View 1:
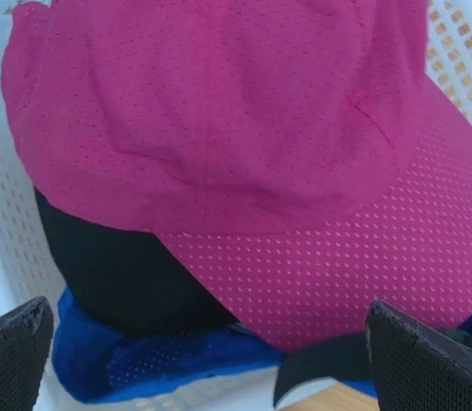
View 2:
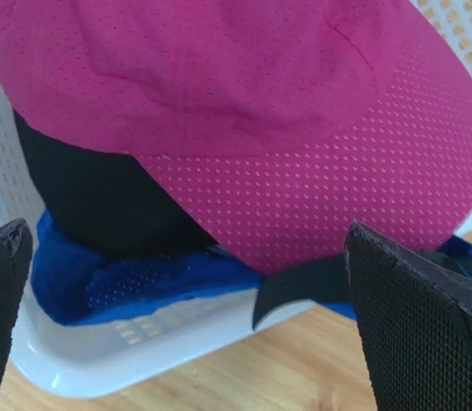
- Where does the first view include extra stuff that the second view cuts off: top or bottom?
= top
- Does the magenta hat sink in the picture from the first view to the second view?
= no
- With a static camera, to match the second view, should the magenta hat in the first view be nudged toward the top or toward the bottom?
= toward the top
